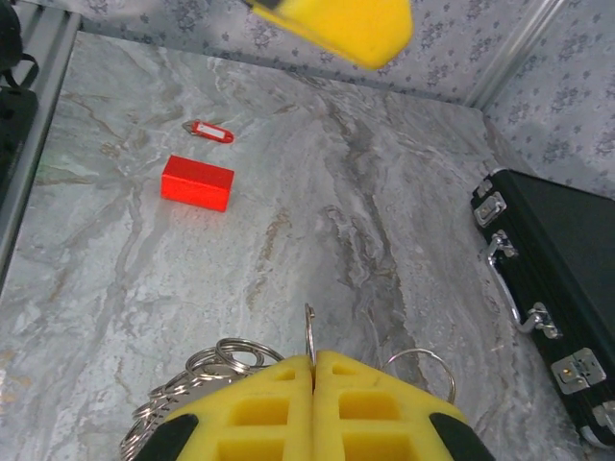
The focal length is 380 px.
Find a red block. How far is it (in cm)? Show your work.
Position in the image: (196, 182)
Endpoints: (161, 175), (229, 191)
Apparent size = √((229 - 161)² + (191 - 175)²) = 70 px
Real size ≈ 6.0 cm
Distance = focal length · real size / apparent size = 380 · 6.0 / 70 = 32.6 cm
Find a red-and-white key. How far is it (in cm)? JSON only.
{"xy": [209, 132], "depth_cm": 42.5}
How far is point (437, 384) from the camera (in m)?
0.31
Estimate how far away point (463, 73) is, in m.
0.74
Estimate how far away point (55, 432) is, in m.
0.21
